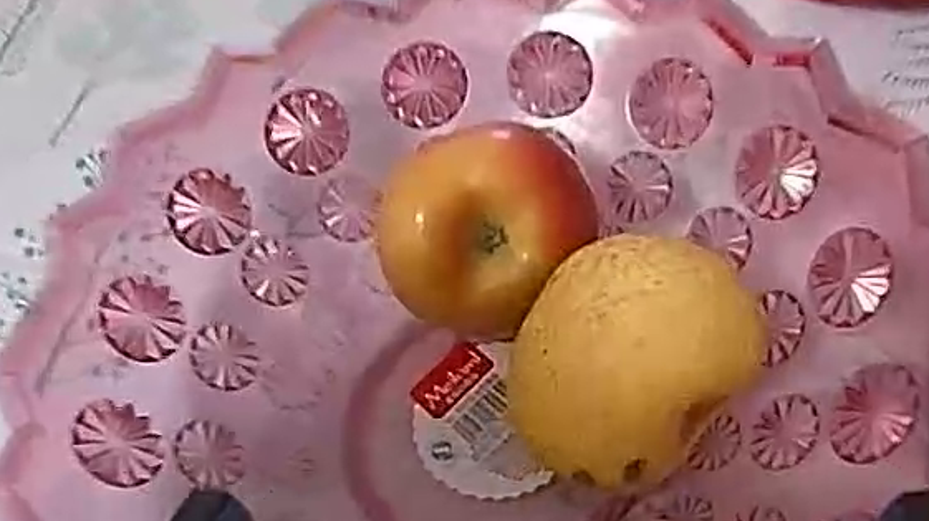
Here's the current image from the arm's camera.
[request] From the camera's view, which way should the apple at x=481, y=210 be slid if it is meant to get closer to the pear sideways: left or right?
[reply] right
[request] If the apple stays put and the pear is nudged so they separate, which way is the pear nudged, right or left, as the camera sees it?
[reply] right
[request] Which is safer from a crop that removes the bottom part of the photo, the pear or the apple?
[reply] the apple
